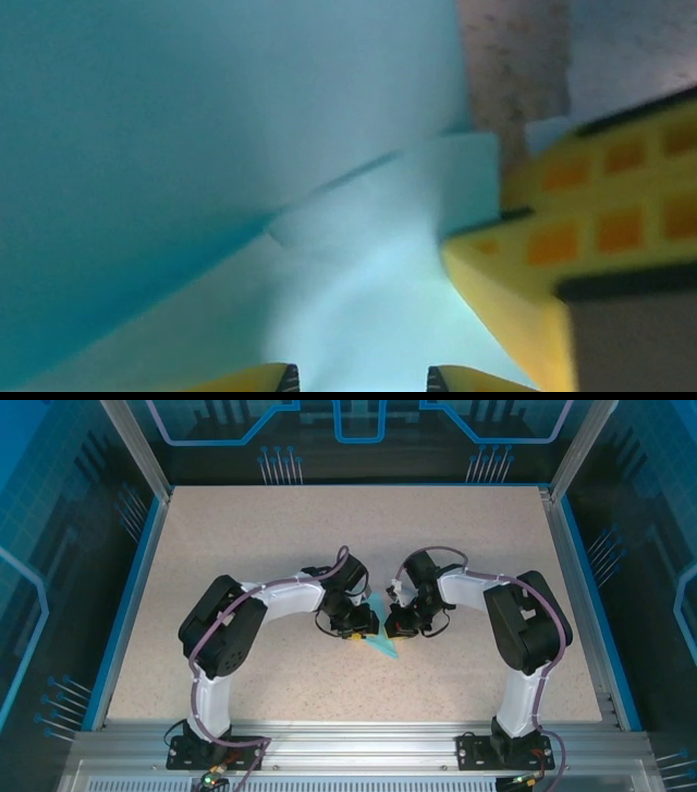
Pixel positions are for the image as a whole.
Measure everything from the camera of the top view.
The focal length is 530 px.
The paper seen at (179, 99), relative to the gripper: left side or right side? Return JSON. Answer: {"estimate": "left"}
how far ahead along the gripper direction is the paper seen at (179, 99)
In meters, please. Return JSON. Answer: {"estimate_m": 0.008}
